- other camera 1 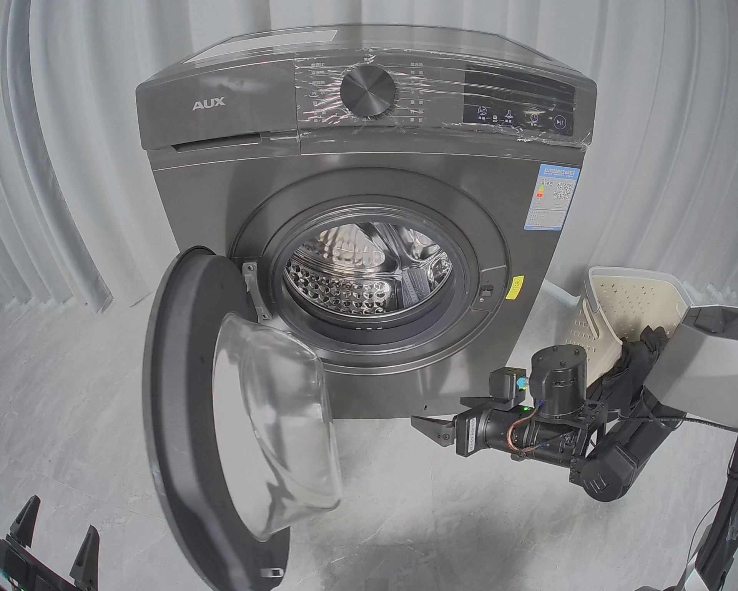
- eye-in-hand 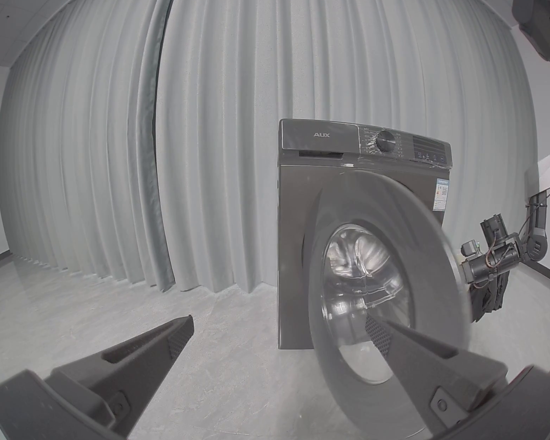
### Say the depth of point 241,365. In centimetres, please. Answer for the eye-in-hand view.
59.6 cm

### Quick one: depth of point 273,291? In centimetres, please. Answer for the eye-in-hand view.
109.2 cm

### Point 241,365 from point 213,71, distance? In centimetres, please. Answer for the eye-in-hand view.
137.7 cm

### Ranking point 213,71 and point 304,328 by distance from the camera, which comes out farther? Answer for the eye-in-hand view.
point 213,71

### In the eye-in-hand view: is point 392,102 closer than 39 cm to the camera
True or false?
false

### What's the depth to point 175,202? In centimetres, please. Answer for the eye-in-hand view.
93.4 cm

